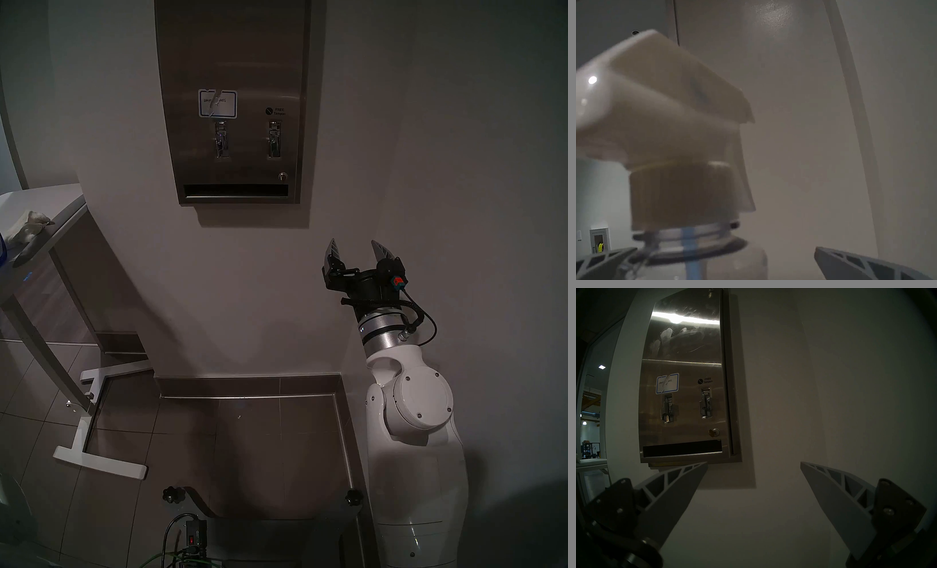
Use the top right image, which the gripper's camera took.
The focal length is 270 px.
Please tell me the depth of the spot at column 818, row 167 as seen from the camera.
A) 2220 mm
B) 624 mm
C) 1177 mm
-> B
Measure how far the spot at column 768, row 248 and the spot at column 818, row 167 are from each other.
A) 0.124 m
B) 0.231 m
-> B
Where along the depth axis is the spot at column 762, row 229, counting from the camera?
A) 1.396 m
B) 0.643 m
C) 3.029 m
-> B
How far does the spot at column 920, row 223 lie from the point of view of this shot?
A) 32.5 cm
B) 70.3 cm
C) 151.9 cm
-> A
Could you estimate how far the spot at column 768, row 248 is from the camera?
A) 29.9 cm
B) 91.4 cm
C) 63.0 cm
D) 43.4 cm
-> C
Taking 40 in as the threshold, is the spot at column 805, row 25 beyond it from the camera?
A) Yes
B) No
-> B
